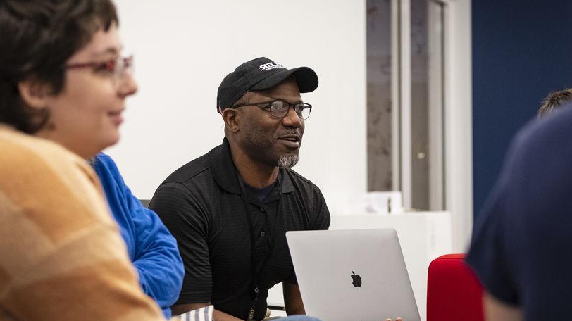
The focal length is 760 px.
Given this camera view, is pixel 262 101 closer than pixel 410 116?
Yes

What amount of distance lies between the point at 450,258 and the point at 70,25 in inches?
51.0

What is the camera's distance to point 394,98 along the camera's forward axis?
569 centimetres

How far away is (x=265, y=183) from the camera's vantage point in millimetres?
2539

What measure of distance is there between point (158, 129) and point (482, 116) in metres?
4.02

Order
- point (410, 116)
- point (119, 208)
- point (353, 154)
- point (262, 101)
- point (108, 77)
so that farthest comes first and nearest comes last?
point (410, 116), point (353, 154), point (262, 101), point (119, 208), point (108, 77)

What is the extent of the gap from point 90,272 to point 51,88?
1.10 feet

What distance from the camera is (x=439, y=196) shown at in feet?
20.9

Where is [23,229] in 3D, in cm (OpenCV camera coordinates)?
(-30, 8, 86)

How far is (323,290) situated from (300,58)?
2363 millimetres

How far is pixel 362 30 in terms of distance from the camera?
4.98m

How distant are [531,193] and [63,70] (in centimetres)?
66

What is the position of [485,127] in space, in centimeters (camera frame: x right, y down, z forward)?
(171, -28, 660)

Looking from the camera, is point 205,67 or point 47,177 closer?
point 47,177

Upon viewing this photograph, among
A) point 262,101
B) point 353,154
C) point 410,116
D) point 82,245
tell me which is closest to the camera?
point 82,245

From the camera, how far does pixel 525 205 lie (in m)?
0.77

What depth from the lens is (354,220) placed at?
415 centimetres

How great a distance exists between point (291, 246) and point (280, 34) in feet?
7.20

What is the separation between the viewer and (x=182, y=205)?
231 cm

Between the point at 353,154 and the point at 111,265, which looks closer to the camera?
the point at 111,265

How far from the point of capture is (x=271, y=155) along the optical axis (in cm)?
255

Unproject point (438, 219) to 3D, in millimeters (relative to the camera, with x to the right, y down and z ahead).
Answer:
(926, 357, 4649)

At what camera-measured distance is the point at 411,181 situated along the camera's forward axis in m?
5.94
